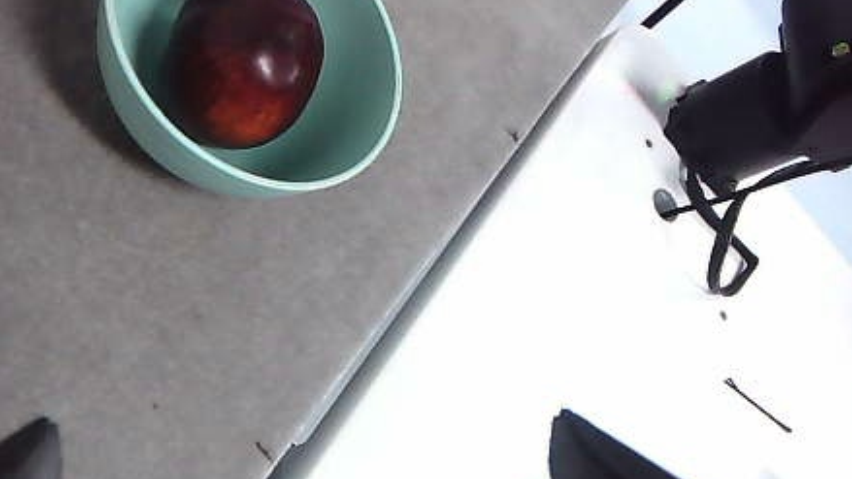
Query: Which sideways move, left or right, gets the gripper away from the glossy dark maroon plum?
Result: Right
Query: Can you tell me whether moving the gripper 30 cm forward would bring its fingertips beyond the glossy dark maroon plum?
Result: Yes
